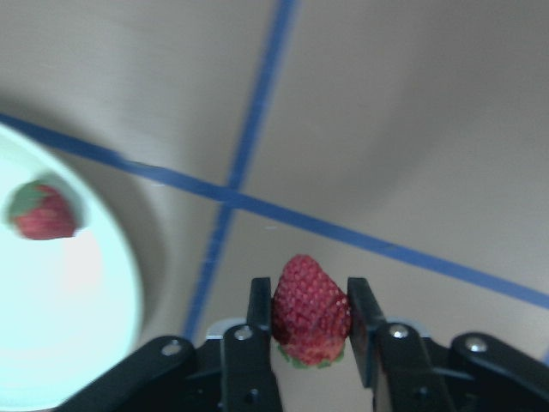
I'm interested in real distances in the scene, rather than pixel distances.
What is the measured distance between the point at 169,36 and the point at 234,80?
1.49 inches

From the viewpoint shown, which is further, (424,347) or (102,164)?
(102,164)

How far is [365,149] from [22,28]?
185 millimetres

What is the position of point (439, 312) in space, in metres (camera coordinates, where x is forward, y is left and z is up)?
(0.260, -0.103, -0.070)

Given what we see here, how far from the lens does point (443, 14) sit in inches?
7.71

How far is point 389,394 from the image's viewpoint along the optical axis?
8.2 centimetres

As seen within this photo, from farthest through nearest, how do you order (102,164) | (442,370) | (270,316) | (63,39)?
(102,164) → (63,39) → (270,316) → (442,370)

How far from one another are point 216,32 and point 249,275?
0.14m

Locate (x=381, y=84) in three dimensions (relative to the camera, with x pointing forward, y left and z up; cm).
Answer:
(20.8, -5.2, 6.2)

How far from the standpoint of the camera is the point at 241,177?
0.23 m

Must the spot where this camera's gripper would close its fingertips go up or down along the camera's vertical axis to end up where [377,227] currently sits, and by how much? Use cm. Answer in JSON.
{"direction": "up", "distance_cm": 2.5}

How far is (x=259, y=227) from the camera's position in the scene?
237 mm

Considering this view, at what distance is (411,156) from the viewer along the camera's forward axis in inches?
8.73

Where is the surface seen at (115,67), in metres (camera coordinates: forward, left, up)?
(0.204, 0.084, 0.070)

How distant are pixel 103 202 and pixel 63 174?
0.099 ft

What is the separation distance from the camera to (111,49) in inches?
7.91

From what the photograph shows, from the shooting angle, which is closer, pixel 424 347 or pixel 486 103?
pixel 424 347

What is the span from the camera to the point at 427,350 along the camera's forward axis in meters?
0.11

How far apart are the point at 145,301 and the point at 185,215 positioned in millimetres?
67

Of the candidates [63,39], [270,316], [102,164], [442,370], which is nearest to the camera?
[442,370]

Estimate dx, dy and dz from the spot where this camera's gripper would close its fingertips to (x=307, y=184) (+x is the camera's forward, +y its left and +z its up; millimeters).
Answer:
(68, -4, 50)

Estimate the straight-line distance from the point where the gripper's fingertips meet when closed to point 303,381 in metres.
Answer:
0.15

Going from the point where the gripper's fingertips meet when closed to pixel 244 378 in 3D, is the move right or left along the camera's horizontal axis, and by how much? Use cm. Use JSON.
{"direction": "left", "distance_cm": 1.9}

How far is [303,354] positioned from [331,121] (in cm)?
12.6

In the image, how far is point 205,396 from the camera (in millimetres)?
103

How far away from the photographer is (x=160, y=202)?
231 mm

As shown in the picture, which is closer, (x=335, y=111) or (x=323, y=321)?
(x=323, y=321)
